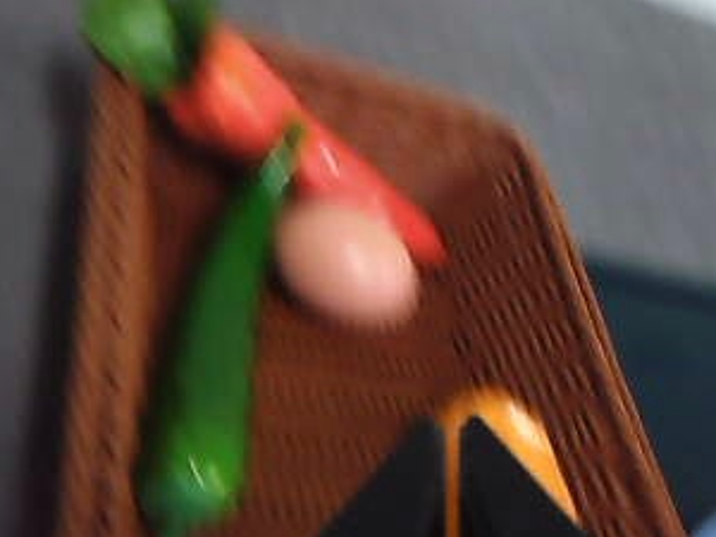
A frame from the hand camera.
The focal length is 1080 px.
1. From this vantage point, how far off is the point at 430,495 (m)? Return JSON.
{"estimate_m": 0.103}
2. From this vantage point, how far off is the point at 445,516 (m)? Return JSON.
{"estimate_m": 0.116}
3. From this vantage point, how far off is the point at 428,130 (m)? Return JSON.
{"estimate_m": 0.478}
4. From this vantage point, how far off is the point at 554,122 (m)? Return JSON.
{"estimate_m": 0.644}
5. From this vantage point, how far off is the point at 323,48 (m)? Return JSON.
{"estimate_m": 0.582}
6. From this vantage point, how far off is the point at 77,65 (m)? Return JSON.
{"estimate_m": 0.482}
